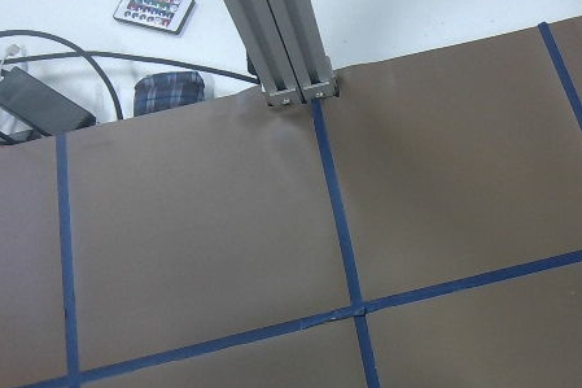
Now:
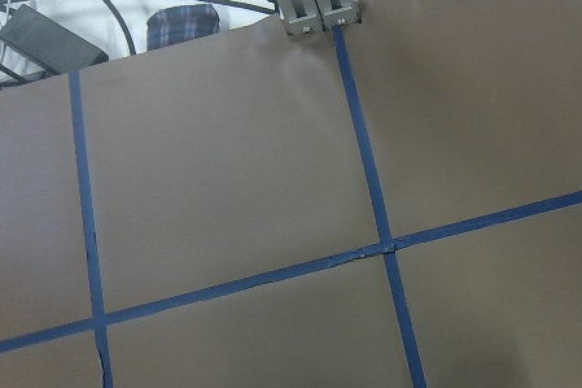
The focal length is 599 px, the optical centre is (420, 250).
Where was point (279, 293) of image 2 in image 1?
[251, 355]
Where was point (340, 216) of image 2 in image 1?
[313, 279]
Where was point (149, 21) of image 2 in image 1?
[137, 86]
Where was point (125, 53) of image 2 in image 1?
[112, 117]
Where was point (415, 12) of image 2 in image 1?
[390, 87]
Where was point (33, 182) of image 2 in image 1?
[15, 241]
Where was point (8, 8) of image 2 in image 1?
[0, 69]
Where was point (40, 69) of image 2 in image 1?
[28, 128]
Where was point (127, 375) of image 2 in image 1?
out of view
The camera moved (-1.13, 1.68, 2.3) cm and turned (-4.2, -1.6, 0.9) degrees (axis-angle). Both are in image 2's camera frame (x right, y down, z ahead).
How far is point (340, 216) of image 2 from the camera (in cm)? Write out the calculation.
Same point in image 1: (313, 279)
Lens distortion: small
With the camera's turn undone = (313, 279) rotated by (4.2, 1.6, -0.9) degrees = (330, 237)
Disparity in y = 237 - 216 = 21 px
Pixels from centre = 237 - 250 = -13 px
Depth = (focal length * move down - pixels from centre * move ahead) / disparity = (599 * 1.68 - (-13) * 2.3) / 21 = (1006.32 - (-29.9)) / 21 = 1036.22 / 21 = 49.3 cm
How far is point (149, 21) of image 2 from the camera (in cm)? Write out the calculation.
Same point in image 1: (137, 86)
Lens distortion: small
With the camera's turn undone = (137, 86) rotated by (4.2, 1.6, -0.9) degrees = (148, 45)
Disparity in y = 45 - 21 = 24 px
Pixels from centre = 45 - 250 = -205 px
Depth = (focal length * move down - pixels from centre * move ahead) / disparity = (599 * 1.68 - (-205) * 2.3) / 24 = (1006.32 - (-471.5)) / 24 = 1477.82 / 24 = 61.6 cm
